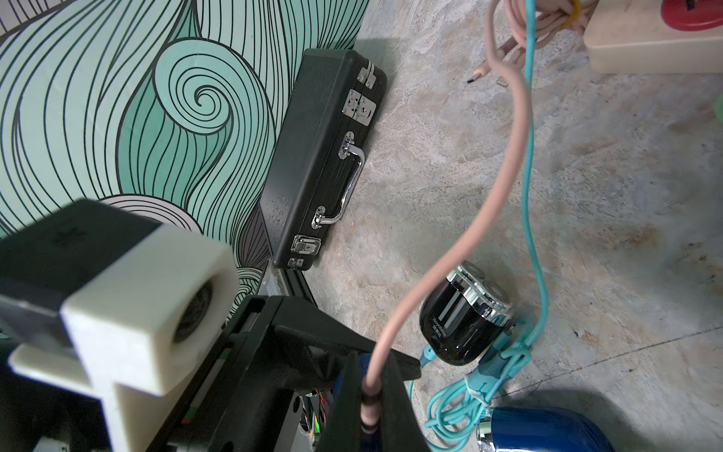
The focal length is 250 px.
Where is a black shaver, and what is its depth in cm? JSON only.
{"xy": [465, 316], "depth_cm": 18.2}
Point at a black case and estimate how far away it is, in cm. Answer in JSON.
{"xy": [340, 87], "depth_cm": 30.9}
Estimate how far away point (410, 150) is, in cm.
29.3
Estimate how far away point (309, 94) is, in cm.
37.9
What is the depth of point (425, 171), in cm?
27.0
